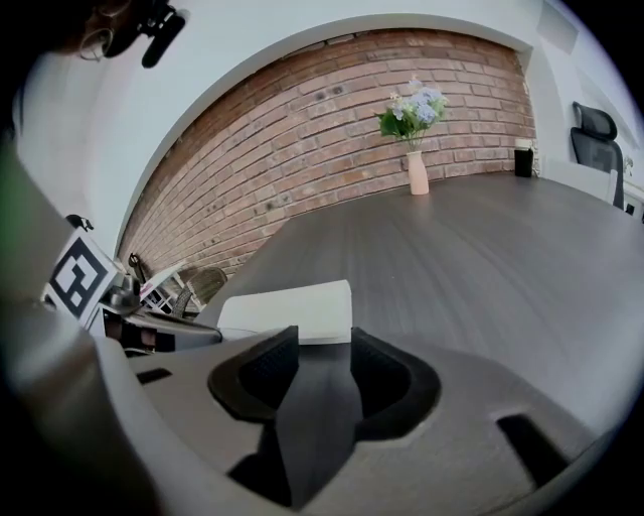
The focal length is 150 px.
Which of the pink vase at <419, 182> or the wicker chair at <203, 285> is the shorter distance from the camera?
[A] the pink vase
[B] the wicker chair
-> [A] the pink vase
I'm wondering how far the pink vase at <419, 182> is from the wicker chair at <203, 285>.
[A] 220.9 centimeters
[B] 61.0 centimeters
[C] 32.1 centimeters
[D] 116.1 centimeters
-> [D] 116.1 centimeters
